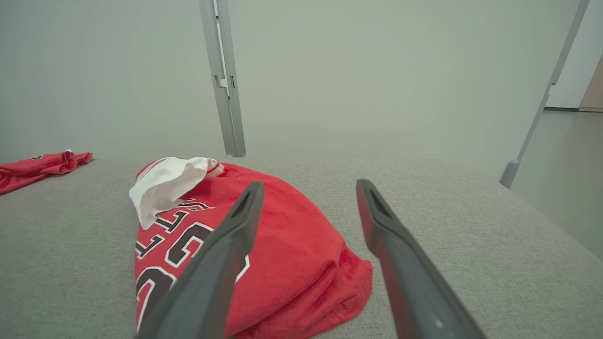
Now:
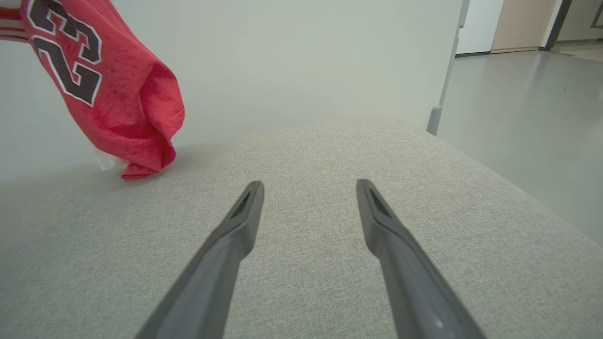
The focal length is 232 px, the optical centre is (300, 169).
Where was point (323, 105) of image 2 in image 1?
[392, 141]
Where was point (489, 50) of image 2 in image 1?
[577, 107]
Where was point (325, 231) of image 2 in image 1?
hidden
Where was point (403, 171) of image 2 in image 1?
[483, 225]
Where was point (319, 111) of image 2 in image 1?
[386, 146]
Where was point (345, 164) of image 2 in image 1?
[421, 206]
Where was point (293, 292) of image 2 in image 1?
[370, 316]
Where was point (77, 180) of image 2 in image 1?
hidden
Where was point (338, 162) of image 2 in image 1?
[413, 202]
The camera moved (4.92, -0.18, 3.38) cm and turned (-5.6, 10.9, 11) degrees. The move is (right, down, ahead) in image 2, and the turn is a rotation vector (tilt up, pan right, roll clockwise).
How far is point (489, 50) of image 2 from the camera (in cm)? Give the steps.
Same point in image 1: (577, 107)
Lens distortion: too large to triangulate
Depth by eye ≈ 343.4 cm
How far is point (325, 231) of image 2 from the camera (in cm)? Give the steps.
Same point in image 1: hidden, so can't triangulate
Depth by eye ≈ 23.6 cm
